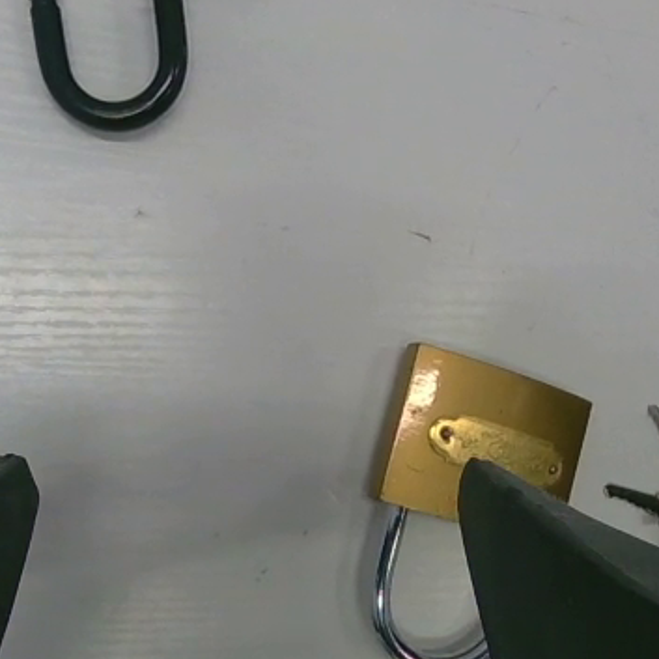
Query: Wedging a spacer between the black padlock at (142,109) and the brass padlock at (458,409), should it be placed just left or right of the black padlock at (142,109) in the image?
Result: right
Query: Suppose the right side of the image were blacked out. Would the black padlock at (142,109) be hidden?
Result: no
